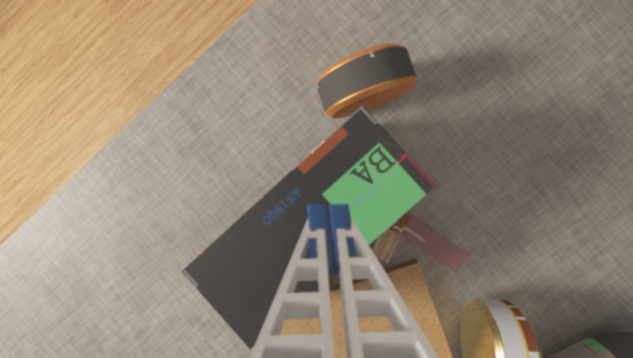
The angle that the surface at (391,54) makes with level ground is 29 degrees.
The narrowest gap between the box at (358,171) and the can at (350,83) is 0.011 m.
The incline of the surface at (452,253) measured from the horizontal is 0 degrees.
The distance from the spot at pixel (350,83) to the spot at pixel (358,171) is 0.076 m.
